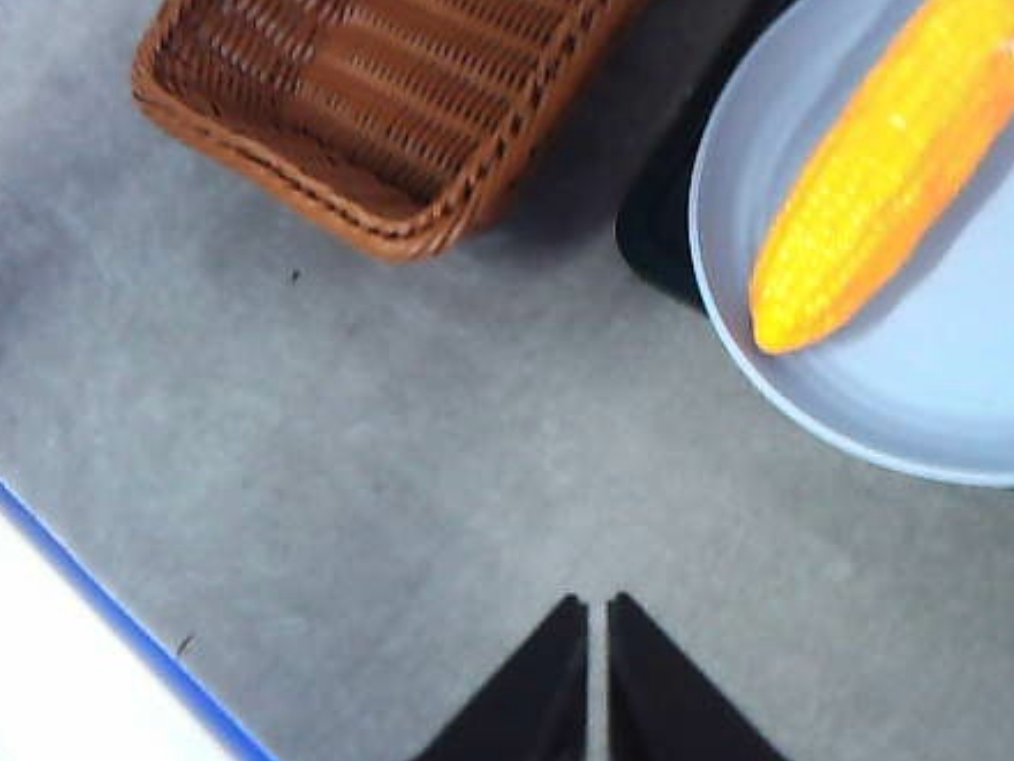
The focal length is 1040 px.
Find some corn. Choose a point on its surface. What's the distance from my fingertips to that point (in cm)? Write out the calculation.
Where the fingertips would meet: at (600, 624), depth: about 12.3 cm
Corn: at (913, 134), depth: about 31.9 cm
Forward = object depth - fingertip depth = 31.9 - 12.3 = 19.6 cm
Right of the fingertips: about 9.7 cm
Down from the fingertips: about -10.3 cm
Distance = sqrt(forward^2 + right^2 + down^2) = sqrt(19.6^2 + 9.7^2 + (-10.3)^2) = 24.2 cm
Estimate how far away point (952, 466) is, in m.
0.31
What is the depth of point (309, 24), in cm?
47.8
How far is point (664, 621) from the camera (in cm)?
35.1
